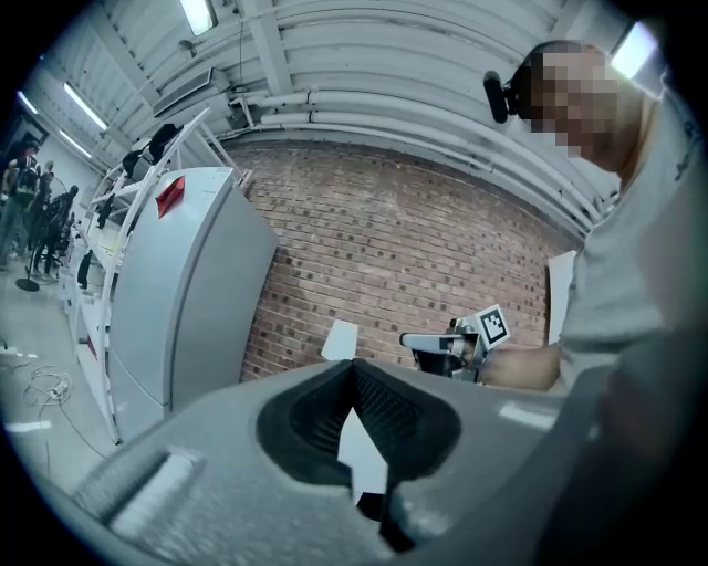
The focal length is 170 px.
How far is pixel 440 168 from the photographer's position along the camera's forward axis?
1179 mm

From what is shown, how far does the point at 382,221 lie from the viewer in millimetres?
1061

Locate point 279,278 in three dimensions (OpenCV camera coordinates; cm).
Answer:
(-46.8, -1.4, 99.1)

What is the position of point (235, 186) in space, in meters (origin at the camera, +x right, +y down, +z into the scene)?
(-0.443, -0.350, 0.494)

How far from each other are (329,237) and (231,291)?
2.102ft

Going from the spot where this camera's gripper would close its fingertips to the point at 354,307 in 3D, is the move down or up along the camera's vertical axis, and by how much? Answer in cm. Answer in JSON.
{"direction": "down", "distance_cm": 10.7}

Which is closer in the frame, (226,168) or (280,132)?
(226,168)

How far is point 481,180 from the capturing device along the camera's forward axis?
3.836 feet

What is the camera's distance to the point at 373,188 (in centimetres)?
111.8

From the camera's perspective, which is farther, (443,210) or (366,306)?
(443,210)

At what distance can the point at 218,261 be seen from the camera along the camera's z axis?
0.528 m

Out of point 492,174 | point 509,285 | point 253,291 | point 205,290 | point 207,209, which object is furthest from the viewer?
point 492,174

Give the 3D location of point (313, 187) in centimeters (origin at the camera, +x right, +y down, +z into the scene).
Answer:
(-30.1, -68.9, 112.4)

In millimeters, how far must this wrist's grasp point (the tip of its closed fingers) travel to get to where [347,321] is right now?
849

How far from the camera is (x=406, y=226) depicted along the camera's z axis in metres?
1.055

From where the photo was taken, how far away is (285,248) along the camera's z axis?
1.030 metres

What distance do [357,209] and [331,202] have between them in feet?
0.634

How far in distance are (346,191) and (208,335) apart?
3.834 feet

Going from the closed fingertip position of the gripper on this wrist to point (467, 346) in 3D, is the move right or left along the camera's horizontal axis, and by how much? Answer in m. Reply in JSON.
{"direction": "right", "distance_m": 0.182}

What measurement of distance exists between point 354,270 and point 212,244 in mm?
722

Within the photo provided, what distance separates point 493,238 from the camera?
1.044m

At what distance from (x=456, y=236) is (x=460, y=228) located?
8.5cm

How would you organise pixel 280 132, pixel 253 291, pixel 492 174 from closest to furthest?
1. pixel 253 291
2. pixel 492 174
3. pixel 280 132

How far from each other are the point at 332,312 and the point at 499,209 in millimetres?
1596

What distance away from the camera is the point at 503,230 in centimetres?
106.1

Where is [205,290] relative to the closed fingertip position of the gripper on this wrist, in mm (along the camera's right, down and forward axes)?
(-551, -17, 379)

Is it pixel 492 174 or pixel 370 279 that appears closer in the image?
pixel 370 279
